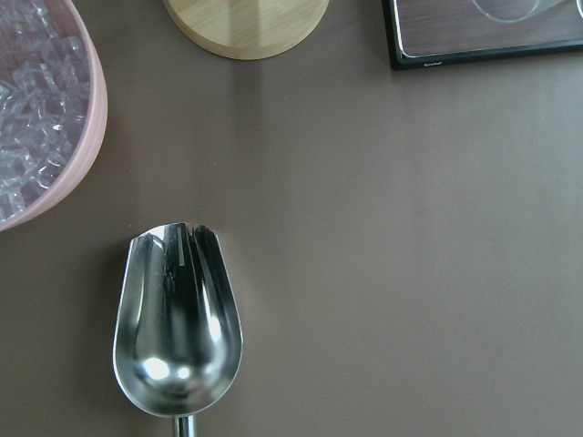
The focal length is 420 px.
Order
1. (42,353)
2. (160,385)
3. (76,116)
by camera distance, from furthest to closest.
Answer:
(42,353) → (160,385) → (76,116)

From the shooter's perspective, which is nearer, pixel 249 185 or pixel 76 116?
pixel 76 116

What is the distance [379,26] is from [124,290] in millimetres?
309

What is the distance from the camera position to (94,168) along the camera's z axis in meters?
0.357

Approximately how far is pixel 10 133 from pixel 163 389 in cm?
22.0

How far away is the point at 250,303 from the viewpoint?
35.9 cm

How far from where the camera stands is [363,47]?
369 mm

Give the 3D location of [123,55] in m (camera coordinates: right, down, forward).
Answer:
(-0.145, -0.138, 0.361)

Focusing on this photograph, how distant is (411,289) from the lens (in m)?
0.364

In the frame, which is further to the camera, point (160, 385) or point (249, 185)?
point (249, 185)

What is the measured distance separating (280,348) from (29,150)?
0.244 m

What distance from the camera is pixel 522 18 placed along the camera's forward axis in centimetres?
36.6

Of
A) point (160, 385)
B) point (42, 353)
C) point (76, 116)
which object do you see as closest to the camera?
point (76, 116)

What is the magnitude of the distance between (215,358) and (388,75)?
0.279 metres

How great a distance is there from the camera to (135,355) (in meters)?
0.321

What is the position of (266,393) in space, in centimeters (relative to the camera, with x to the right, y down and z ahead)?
(-2.2, 14.9, 35.6)

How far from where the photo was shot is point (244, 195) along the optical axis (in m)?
0.361

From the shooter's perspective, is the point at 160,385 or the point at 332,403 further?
the point at 332,403

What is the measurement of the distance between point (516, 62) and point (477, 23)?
5.0 cm

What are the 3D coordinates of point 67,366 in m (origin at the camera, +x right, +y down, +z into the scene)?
(-0.187, 0.125, 0.350)

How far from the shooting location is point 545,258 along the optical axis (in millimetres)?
369

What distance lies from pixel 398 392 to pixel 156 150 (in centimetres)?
29.3

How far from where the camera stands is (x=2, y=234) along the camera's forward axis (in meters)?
0.352
